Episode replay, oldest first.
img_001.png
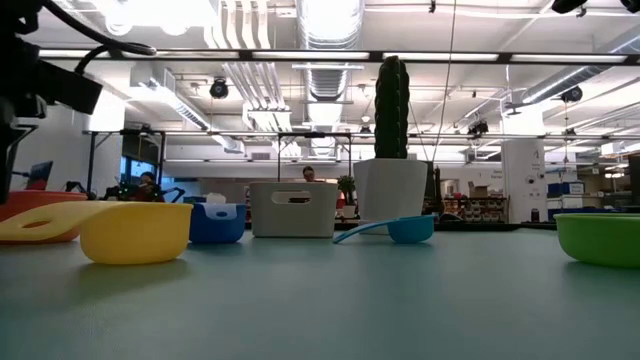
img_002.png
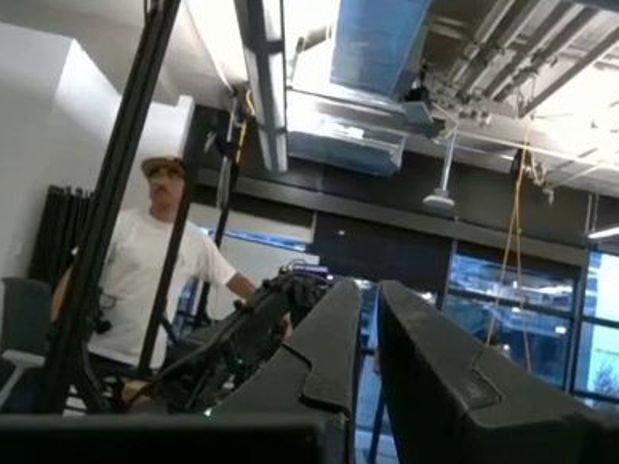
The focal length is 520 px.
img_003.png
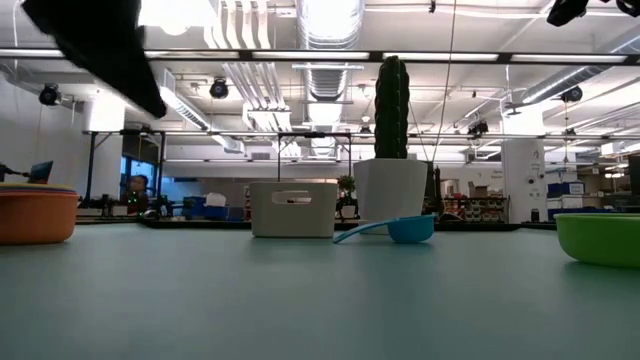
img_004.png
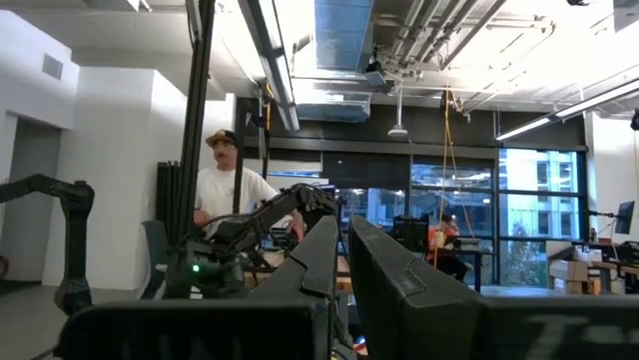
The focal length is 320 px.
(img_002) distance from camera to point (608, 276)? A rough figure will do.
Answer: About 4.7 m.
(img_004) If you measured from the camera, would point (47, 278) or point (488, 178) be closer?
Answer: Point (47, 278) sits closer.
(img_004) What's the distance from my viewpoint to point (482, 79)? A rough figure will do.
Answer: 4.0 m from the camera.
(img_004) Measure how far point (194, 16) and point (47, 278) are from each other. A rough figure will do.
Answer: About 4.1 m.
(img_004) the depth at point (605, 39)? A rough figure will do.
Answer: That's 3.2 m.
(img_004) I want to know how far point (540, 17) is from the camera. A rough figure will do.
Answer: It's 3.0 m away.
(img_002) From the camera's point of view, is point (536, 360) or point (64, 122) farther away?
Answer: Point (536, 360) is farther.
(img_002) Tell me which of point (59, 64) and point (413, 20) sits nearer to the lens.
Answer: That would be point (413, 20).
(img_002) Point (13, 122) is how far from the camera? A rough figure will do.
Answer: Its depth is about 3.8 m.
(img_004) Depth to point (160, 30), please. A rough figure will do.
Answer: 3.3 m, roughly.
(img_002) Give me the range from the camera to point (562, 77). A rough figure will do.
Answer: Point (562, 77) sits about 3.2 m away.
